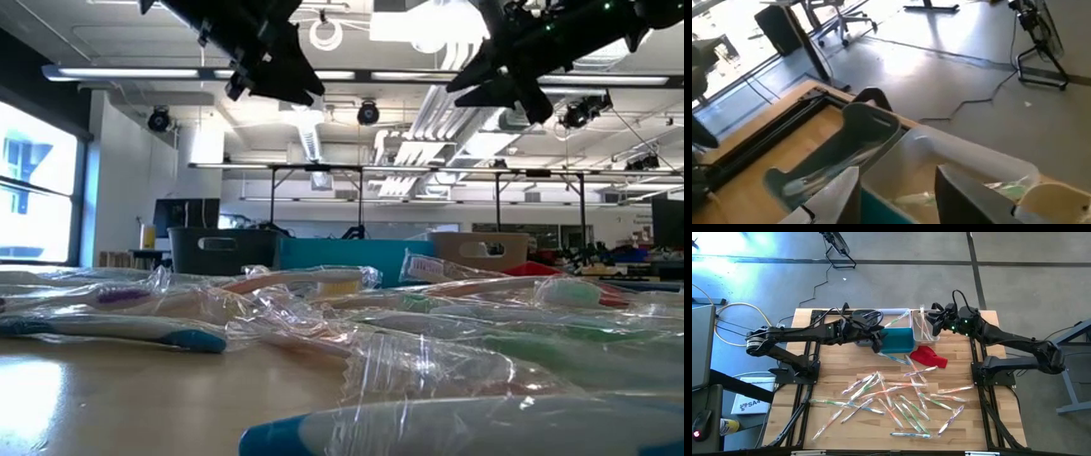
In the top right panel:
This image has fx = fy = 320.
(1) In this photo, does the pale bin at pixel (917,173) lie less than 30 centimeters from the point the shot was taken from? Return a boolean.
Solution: false
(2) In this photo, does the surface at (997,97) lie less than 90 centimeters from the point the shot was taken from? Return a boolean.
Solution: false
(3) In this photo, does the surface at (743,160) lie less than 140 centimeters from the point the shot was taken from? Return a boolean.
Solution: true
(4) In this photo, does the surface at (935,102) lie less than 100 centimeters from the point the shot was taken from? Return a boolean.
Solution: false
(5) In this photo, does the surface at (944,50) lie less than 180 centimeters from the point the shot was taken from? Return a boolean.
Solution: false
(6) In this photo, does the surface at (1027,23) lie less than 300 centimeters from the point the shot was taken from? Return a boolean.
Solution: true
